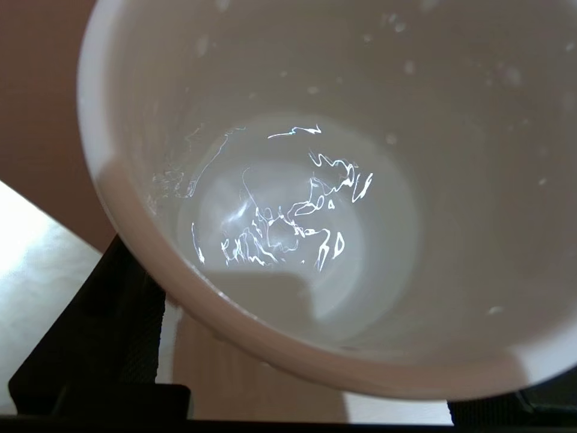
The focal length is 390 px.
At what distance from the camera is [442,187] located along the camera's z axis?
12.1 centimetres

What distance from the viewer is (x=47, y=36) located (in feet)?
0.956

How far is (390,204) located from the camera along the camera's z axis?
132 millimetres

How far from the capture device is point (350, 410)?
229 millimetres

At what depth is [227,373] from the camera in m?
0.242

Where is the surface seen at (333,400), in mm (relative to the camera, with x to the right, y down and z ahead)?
(26, 109, 231)

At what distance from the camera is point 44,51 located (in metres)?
0.300

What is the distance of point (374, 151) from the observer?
13.1cm

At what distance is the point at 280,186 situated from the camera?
0.140m

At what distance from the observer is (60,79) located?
32.2cm
